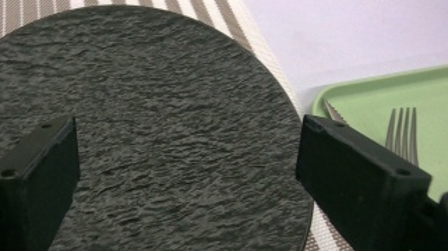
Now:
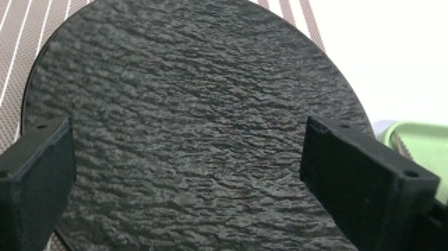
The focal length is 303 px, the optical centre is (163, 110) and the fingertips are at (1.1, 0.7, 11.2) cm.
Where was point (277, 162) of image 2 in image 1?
[204, 168]
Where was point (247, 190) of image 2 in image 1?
[176, 207]
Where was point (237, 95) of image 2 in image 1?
[153, 108]
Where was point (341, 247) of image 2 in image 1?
[278, 242]
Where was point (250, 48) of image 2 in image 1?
[159, 54]
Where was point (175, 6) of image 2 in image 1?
[70, 34]
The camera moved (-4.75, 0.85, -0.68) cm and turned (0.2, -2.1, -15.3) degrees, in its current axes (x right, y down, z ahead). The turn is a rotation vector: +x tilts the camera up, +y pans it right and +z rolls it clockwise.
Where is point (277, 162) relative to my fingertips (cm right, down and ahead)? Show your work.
Match in image 1: (204, 168)
Lens distortion: small
Corrected for the turn = (204, 168) rotated by (-0.2, 2.1, 15.3) degrees = (198, 180)
Disparity in x = 198 - 277 = -79 px
Pixels from centre = 198 - 163 = 35 px
Depth = (focal length * move right - pixels from centre * move ahead) / disparity = (303 * (-4.75) - 35 * (-0.68)) / (-79) = (-1439.25 - (-23.8)) / (-79) = -1415.45 / (-79) = 17.9 cm
Right of the camera = (x - centre x) * depth / focal length = (277 - 163) * 17.9 / 303 = 6.7 cm
Down from the camera = (y - centre y) * depth / focal length = (162 - 110) * 17.9 / 303 = 3.1 cm
From the fingertips = (right, down, depth) - fingertips = (6.7, 3.1, 17.9) - (1.1, 0.7, 11.2) = (5.6, 2.4, 6.7) cm
Between the fingers? no
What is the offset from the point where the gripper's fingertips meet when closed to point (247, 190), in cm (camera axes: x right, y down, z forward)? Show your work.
Match in image 1: (176, 207)
Lens distortion: small
Corrected for the turn = (176, 207) rotated by (-0.2, 2.1, 15.3) degrees = (161, 210)
Disparity in x = 161 - 247 = -86 px
Pixels from centre = 161 - 163 = -2 px
Depth = (focal length * move right - pixels from centre * move ahead) / disparity = (303 * (-4.75) - (-2) * (-0.68)) / (-86) = (-1439.25 - 1.36) / (-86) = -1440.61 / (-86) = 16.8 cm
Right of the camera = (x - centre x) * depth / focal length = (247 - 163) * 16.8 / 303 = 4.7 cm
Down from the camera = (y - centre y) * depth / focal length = (190 - 110) * 16.8 / 303 = 4.4 cm
From the fingertips = (right, down, depth) - fingertips = (4.7, 4.4, 16.8) - (1.1, 0.7, 11.2) = (3.6, 3.7, 5.6) cm
Between the fingers? no
